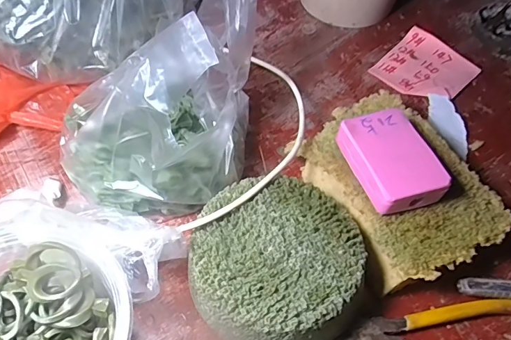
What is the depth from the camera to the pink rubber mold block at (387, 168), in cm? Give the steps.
Edge pixels: (365, 114), (421, 206)
Actual size parallel to the image plane ≈ 6.9 cm
Size in pixels = √((421 - 365)² + (206 - 114)²) = 108 px
Focal length ≈ 410 px
Depth = focal length · actual size / size in pixels = 410 · 6.9 / 108 = 26.2 cm
